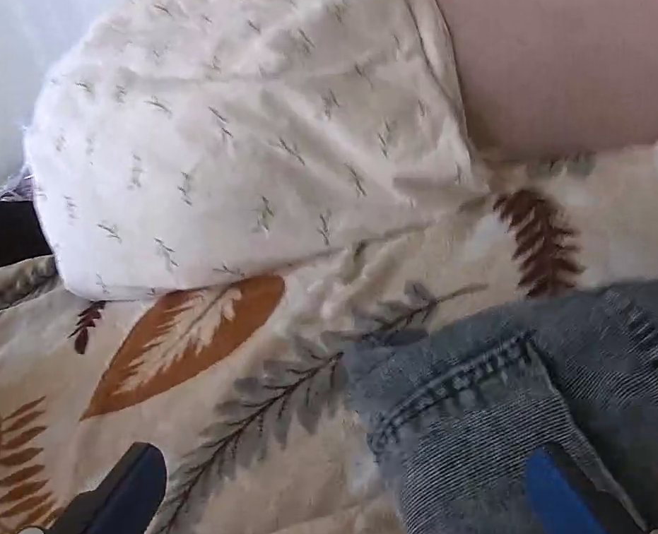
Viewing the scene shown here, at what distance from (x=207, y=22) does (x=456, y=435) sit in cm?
36.2

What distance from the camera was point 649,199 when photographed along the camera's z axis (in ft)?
1.015

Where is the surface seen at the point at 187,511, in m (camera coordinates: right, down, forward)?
(-0.078, 0.129, 0.197)

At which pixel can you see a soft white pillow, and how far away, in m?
(245,116), 0.286 m

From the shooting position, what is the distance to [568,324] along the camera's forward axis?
14.3cm

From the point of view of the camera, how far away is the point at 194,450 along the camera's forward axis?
0.227 m

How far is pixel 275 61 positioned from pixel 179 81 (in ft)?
0.245

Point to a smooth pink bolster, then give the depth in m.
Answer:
(562, 45), 0.357 m

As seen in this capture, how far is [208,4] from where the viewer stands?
0.330 m

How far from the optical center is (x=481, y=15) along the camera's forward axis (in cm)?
35.9

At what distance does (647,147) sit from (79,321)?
616 mm

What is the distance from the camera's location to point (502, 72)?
1.195 feet

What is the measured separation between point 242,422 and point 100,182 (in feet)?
0.725

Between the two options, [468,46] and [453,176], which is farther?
[468,46]

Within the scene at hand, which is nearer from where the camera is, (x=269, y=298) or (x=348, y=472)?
(x=348, y=472)

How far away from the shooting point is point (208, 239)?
0.308m

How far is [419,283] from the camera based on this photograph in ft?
0.951

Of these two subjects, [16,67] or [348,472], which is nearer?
[348,472]

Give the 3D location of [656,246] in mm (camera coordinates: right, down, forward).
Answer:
(250, -24, 264)

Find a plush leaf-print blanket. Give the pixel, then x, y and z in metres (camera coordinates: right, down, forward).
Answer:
(208, 343), at (-0.085, 0.053, 0.293)
